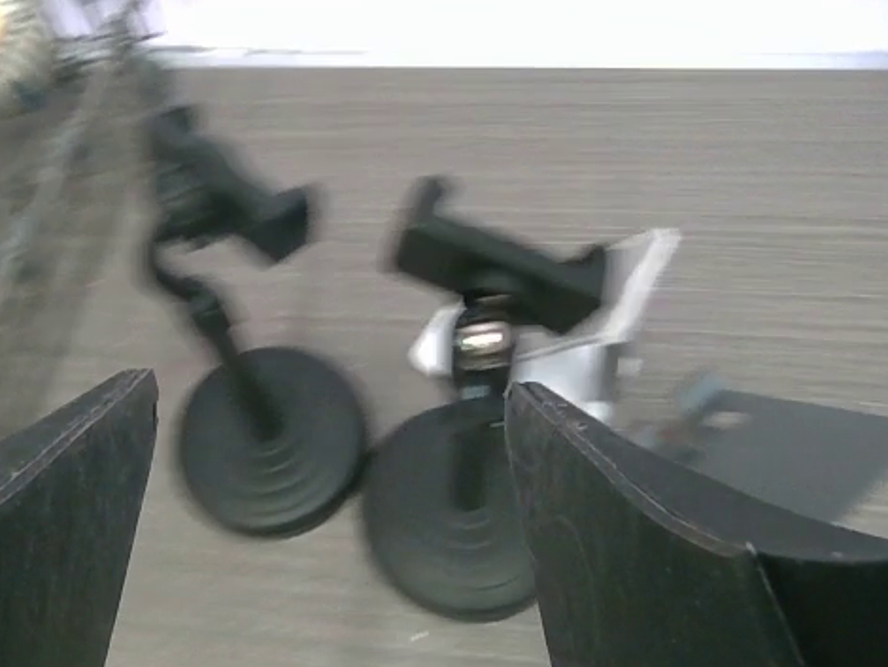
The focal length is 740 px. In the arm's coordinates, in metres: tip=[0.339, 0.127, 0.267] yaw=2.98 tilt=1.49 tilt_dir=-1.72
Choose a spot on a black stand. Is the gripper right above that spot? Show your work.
Black stand: pixel (441, 509)
Spot straight below the gripper: (408, 647)
Error right in the image ≈ 0.019 m
Error up in the image ≈ 0.061 m
Image right, in the arm's axes = (cos(yaw), sin(yaw)) = (cos(2.98), sin(2.98)) = (-0.987, 0.161)
Image up, in the arm's axes = (-sin(yaw), cos(yaw)) = (-0.161, -0.987)
Move = error right · image right + error up · image up = 0.019 · (-0.987, 0.161) + 0.061 · (-0.161, -0.987) = (-0.029, -0.057) m
Target = tip + move = (0.339, 0.127) + (-0.029, -0.057) = (0.310, 0.070) m
Distance to move = √((-0.029)² + (-0.057)²) = 0.064 m
Lined up (within 0.02 m)? 0.064 ≥ 0.02, so no
